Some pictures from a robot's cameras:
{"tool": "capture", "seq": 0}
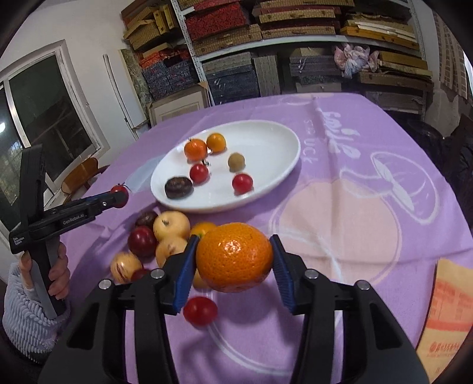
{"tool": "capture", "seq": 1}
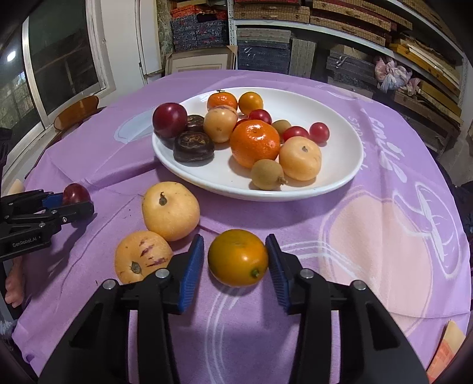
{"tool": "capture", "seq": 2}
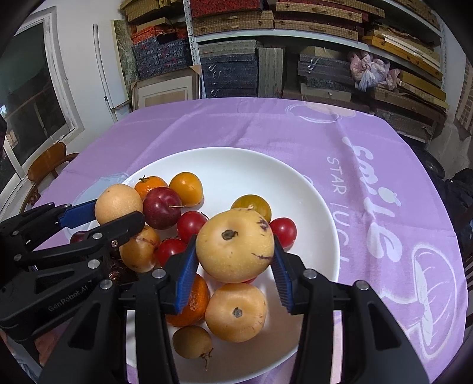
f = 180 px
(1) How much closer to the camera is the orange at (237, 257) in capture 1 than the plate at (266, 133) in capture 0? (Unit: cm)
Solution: 24 cm
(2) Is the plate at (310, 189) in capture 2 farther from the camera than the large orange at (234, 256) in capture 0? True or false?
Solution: true
